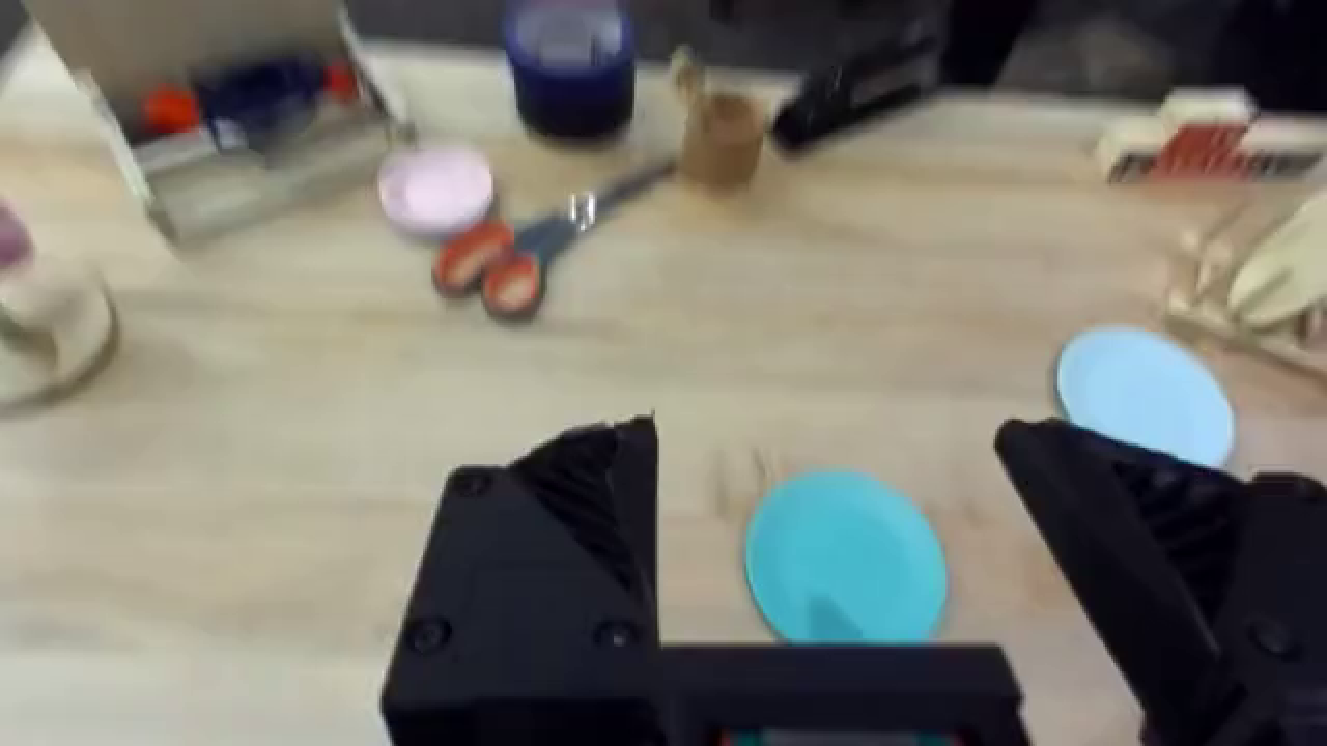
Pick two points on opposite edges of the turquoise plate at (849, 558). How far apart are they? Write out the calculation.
Real span ≈ 11.6 cm
Edges: (743, 556), (944, 556)
Span in pixels = 944 - 743 = 201 px
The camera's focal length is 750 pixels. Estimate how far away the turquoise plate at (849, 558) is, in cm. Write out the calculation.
Distance = focal length × real span / span in pixels = 750 × 11.6 / 201 = 43.3 cm
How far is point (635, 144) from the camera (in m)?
0.602
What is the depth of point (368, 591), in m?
0.404
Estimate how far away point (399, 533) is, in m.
0.421
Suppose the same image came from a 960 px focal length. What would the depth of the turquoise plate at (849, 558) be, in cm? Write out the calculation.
Distance = focal length × real span / span in pixels = 960 × 11.6 / 201 = 55.4 cm
